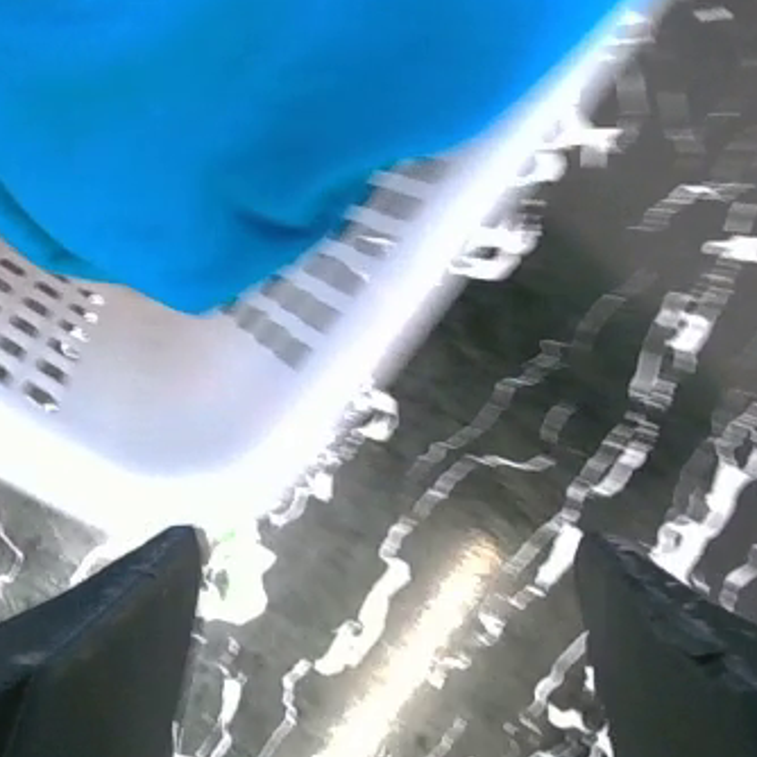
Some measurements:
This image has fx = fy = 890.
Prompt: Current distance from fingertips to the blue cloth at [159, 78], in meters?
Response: Roughly 0.101 meters

